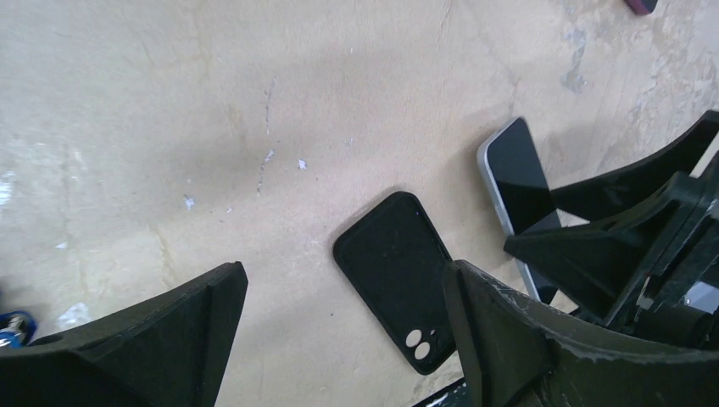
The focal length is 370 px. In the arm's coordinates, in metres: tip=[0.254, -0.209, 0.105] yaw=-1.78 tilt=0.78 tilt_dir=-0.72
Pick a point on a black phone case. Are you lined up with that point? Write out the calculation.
Black phone case: at (390, 253)
Going straight down, the gripper lands at: (284, 221)
Error right in the image ≈ 0.078 m
Error up in the image ≈ -0.031 m
Image right, in the arm's axes = (cos(yaw), sin(yaw)) = (cos(-1.78), sin(-1.78)) = (-0.208, -0.978)
Image up, in the arm's axes = (-sin(yaw), cos(yaw)) = (0.978, -0.208)
Move = error right × image right + error up × image up = 0.078 × (-0.208, -0.978) + (-0.031) × (0.978, -0.208) = (-0.047, -0.070) m
New position = tip + move = (0.254, -0.209) + (-0.047, -0.070) = (0.207, -0.279) m
Length of the move = √((-0.047)² + (-0.070)²) = 0.084 m
Lined up (within 0.02 m)? 0.084 ≥ 0.02, so no
